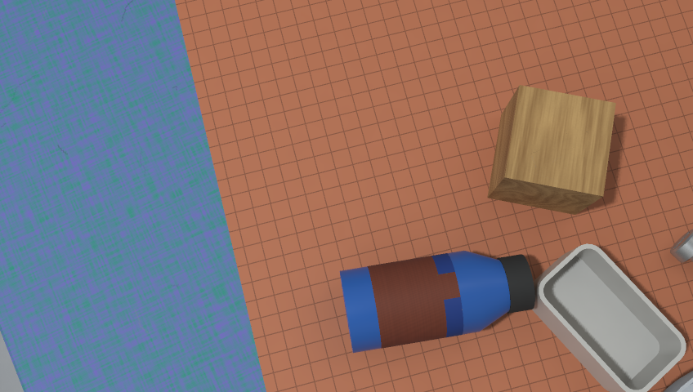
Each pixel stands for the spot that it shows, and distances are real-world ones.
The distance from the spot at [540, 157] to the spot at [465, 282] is 7.6 centimeters.
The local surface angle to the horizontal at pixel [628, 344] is 0°.
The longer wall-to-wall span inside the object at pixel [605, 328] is 7.1 centimeters.
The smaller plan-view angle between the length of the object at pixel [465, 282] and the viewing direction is 80°.
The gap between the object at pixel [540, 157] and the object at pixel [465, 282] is 3.3 centimeters.
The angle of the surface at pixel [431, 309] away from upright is 70°.
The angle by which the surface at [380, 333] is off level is 43°.
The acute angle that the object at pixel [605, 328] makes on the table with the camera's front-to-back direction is 41°.
